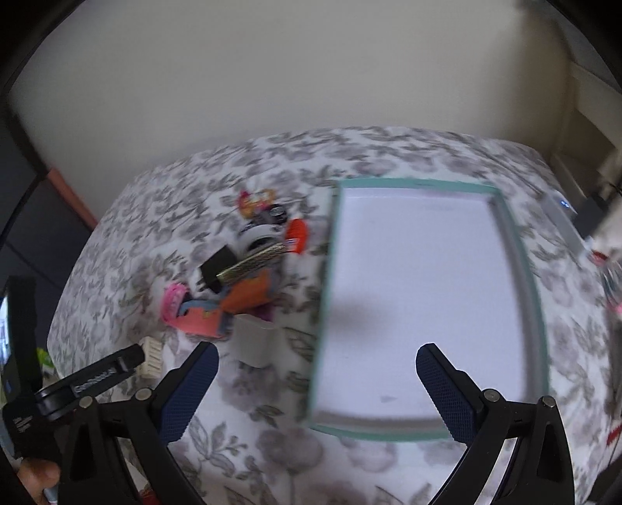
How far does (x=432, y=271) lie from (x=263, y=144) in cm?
44.5

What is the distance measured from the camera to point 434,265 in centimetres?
24.6

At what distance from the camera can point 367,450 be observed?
170 millimetres

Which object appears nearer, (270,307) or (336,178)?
(270,307)

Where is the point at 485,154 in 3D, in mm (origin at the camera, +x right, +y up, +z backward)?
(327, 229, -331)

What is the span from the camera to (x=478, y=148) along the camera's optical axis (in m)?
0.343

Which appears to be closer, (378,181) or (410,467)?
(410,467)

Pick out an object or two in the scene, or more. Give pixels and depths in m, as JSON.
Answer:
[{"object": "teal-rimmed tray", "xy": [517, 248], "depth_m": 0.214}]

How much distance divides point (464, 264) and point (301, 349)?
20.6 centimetres

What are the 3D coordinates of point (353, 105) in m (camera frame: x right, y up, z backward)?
(0.080, 0.358, -0.412)

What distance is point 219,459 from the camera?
18.2cm

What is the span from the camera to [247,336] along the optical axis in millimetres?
219

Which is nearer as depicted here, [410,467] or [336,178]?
[410,467]

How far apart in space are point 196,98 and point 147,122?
0.226 m

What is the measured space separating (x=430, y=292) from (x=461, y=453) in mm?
172

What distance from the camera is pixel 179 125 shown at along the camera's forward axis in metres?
0.505

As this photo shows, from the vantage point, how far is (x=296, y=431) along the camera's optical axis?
19.2cm

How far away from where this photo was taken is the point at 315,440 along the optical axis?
0.603 ft
